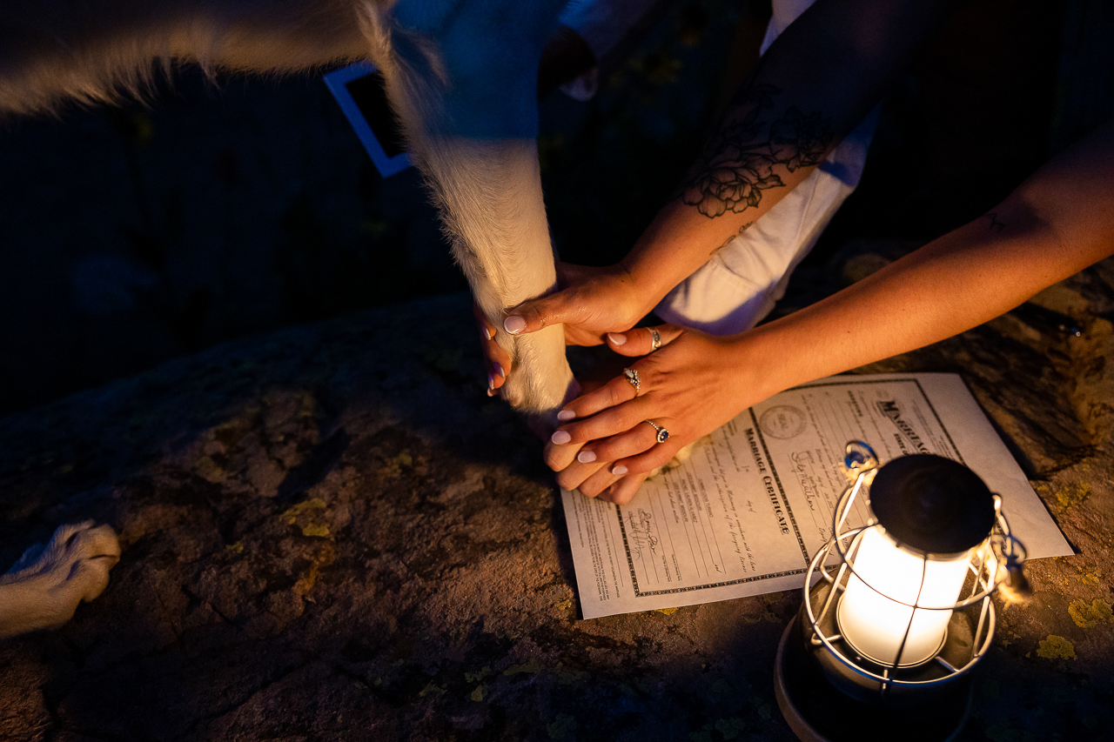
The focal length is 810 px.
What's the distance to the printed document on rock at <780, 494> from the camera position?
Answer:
approximately 54 cm
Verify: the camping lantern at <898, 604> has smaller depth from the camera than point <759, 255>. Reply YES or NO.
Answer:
YES
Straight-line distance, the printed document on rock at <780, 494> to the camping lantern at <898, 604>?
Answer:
approximately 15 cm
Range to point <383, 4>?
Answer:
approximately 37 cm
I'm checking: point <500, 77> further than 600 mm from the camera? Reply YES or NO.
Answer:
NO
